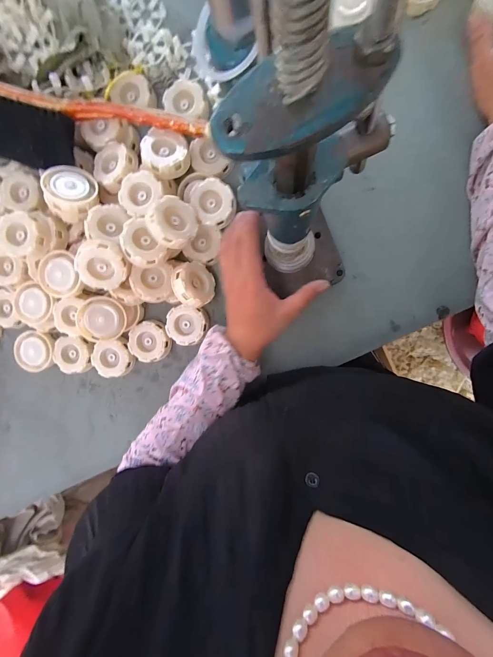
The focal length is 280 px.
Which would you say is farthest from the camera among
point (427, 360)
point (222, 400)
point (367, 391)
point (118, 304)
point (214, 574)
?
point (427, 360)

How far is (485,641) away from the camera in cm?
14.4

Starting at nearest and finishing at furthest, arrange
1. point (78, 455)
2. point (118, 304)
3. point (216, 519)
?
1. point (216, 519)
2. point (118, 304)
3. point (78, 455)

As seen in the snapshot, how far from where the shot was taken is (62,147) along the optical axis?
1.236 feet

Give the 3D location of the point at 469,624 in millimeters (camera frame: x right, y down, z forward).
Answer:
(120, 159, 151)

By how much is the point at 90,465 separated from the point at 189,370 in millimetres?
244

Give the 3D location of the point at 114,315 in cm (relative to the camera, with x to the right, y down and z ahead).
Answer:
(-18.6, -1.8, 39.5)

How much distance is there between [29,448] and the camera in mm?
474

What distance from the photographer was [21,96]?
0.36 metres

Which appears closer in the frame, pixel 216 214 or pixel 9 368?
pixel 216 214

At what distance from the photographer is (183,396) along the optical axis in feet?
1.19

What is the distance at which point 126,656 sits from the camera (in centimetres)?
16.9

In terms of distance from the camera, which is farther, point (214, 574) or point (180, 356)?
point (180, 356)

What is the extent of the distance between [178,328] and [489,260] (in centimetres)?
41.0

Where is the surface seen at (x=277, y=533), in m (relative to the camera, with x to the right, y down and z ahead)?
(0.023, 0.154, 0.211)

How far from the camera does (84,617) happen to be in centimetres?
18.7

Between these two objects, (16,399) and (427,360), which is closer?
(16,399)

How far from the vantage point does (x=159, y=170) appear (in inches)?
14.48

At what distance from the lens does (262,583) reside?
185 millimetres

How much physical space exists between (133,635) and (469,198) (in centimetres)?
54.5

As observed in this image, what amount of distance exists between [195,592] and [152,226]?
0.35 m

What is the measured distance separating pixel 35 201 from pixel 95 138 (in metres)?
0.13

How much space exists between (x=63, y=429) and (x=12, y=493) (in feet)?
0.50
